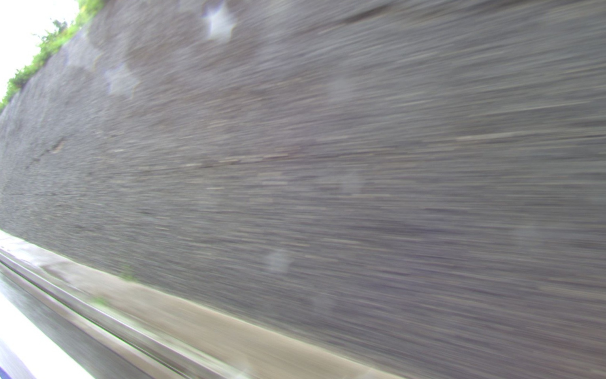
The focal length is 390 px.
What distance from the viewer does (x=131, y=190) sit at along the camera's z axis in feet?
21.5

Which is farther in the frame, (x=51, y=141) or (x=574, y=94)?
(x=51, y=141)

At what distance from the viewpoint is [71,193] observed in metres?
8.59

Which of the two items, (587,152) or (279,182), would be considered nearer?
(587,152)

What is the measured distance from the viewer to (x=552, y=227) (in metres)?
2.35

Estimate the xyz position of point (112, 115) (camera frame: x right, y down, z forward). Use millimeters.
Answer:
(-3852, -1450, 8022)

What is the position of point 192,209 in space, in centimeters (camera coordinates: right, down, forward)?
(-141, 25, 509)

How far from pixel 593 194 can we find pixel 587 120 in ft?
1.48

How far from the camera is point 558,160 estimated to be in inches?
94.6

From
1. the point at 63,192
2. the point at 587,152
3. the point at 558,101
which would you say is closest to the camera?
the point at 587,152

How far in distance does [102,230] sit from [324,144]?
4.78m

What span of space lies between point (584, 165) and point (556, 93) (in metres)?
0.49

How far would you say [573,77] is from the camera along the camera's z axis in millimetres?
2441

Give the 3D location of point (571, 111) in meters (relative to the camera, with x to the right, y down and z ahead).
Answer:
(1.66, -0.47, 2.40)

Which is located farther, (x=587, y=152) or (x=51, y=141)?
(x=51, y=141)

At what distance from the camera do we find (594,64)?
2.37m

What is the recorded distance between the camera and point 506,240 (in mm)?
2484

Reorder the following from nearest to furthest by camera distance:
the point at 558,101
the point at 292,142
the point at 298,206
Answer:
the point at 558,101 < the point at 298,206 < the point at 292,142

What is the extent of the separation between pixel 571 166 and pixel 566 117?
318 millimetres

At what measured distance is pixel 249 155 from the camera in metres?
4.55

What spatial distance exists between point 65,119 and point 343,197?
10.2m

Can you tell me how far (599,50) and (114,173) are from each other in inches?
281

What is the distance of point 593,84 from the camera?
7.79ft
